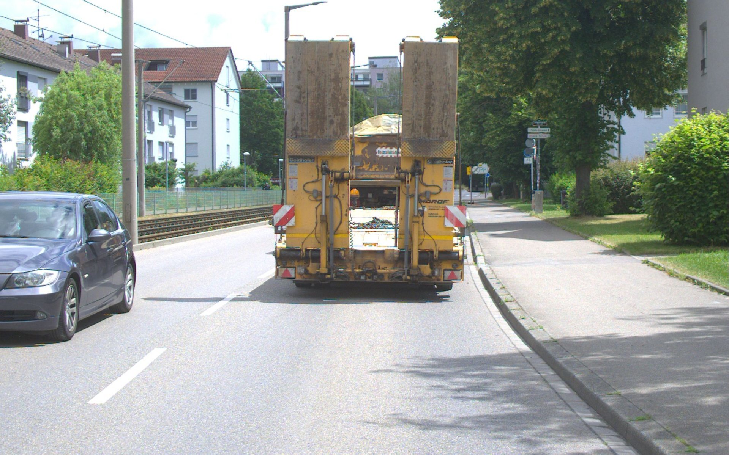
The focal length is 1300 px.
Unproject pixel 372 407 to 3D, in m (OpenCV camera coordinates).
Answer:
(0.07, 1.26, 8.95)

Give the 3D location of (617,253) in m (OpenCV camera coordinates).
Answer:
(4.93, 0.58, 25.08)

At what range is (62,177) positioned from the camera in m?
53.5

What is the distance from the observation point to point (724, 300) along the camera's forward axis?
1520 centimetres

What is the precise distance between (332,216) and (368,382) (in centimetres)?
672

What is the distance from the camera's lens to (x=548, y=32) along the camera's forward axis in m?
42.9

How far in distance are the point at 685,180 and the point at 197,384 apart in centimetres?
1730

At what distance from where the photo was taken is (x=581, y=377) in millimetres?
10079

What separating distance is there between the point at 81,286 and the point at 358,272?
5126 millimetres

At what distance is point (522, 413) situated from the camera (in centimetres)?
890

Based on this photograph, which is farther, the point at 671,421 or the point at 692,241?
the point at 692,241

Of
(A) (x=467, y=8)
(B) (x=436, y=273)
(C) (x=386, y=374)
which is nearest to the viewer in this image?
(C) (x=386, y=374)

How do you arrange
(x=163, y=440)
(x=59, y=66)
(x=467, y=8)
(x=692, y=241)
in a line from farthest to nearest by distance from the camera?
(x=59, y=66), (x=467, y=8), (x=692, y=241), (x=163, y=440)

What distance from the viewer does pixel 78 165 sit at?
5624 centimetres

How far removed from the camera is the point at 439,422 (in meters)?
8.48

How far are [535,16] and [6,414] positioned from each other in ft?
121

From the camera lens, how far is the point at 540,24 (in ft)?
140

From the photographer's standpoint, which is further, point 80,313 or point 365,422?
point 80,313

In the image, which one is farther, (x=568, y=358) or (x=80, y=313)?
(x=80, y=313)

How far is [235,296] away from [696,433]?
33.6ft

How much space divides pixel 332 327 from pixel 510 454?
251 inches

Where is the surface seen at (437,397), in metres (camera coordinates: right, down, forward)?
(0.56, 1.27, 9.52)

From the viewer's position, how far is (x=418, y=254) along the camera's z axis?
16676mm
